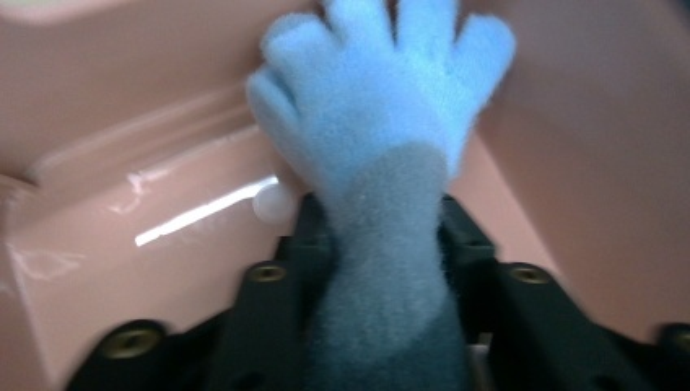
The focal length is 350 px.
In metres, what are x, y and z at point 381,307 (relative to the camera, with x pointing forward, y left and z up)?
(0.071, -0.007, -0.022)

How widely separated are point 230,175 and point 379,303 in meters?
0.089

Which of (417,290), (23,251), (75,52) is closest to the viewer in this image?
(417,290)

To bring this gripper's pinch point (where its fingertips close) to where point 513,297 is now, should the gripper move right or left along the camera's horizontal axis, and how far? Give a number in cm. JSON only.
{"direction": "right", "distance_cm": 2.2}

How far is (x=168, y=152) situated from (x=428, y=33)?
10.4 cm

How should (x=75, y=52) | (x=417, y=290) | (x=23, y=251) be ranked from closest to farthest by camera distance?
(x=417, y=290) < (x=75, y=52) < (x=23, y=251)

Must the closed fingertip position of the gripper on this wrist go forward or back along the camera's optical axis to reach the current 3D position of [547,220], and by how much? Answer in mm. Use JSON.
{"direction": "forward", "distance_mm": 27}

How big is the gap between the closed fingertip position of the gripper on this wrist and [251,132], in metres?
0.064

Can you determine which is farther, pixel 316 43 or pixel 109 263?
pixel 109 263

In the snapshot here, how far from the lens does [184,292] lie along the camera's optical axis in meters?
0.126

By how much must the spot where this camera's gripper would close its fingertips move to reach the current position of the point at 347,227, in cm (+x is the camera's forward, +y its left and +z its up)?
(-2.8, 0.9, 0.0)

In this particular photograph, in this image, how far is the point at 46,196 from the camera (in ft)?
0.409

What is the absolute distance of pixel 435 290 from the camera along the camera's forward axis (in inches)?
2.90

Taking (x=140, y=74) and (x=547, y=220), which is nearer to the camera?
(x=140, y=74)

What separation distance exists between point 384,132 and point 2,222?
0.429 ft

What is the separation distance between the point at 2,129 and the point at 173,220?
0.055 m

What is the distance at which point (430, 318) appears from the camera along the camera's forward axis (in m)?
0.069

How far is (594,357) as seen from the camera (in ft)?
0.169

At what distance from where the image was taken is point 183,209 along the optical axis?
0.133m

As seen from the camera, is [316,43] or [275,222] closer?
[316,43]

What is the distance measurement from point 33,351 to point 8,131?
0.232ft

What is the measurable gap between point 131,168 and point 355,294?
10.7 centimetres

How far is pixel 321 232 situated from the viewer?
8.5cm

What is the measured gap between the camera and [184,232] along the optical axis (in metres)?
0.131

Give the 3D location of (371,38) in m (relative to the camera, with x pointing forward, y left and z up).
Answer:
(0.103, -0.008, 0.046)

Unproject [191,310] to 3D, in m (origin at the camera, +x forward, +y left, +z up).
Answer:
(0.125, 0.055, -0.041)

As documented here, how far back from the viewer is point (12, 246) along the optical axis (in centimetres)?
12.0
